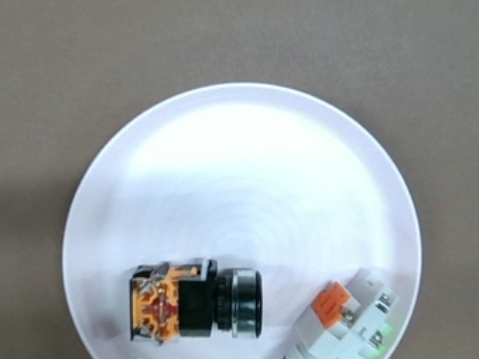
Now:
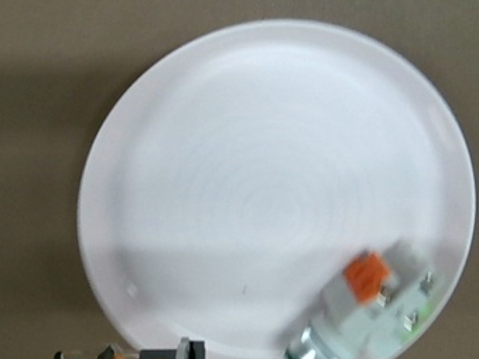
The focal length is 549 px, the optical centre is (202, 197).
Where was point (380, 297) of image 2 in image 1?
[343, 319]
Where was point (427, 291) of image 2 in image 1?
[385, 308]
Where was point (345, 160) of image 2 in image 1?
[299, 200]
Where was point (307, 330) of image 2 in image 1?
out of view
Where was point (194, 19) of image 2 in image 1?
[153, 90]
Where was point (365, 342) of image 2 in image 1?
out of view
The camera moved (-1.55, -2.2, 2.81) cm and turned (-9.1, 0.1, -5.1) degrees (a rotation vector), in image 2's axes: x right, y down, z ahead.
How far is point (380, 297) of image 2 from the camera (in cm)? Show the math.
Match in image 1: (343, 319)
Lens distortion: small
With the camera's turn undone = (343, 319) rotated by (9.1, -0.1, 5.1) degrees = (331, 242)
Disparity in y = 242 − 297 = -55 px
Pixels from centre = 242 − 197 = 45 px
Depth = (focal length × move down − pixels from centre × move ahead) / disparity = (549 × (-2.2) − 45 × 2.81) / (-55) = (-1207.8 − 126.45) / (-55) = -1334.25 / (-55) = 24.3 cm
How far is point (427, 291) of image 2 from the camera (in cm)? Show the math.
Match in image 1: (385, 308)
Lens distortion: small
With the camera's turn undone = (385, 308) rotated by (9.1, -0.1, 5.1) degrees = (374, 235)
Disparity in y = 235 − 291 = -56 px
Pixels from centre = 235 − 197 = 38 px
Depth = (focal length × move down − pixels from centre × move ahead) / disparity = (549 × (-2.2) − 38 × 2.81) / (-56) = (-1207.8 − 106.78) / (-56) = -1314.58 / (-56) = 23.5 cm
